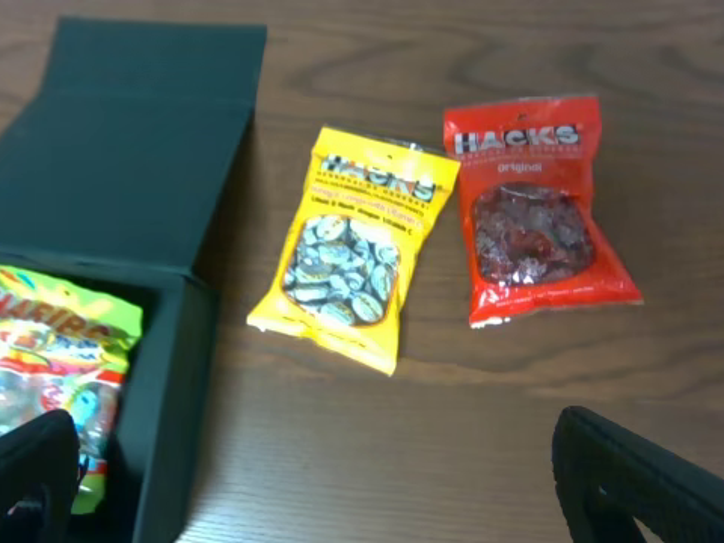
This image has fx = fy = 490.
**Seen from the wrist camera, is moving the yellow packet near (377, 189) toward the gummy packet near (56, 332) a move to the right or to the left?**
left

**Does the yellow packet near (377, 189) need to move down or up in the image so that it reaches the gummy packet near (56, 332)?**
down

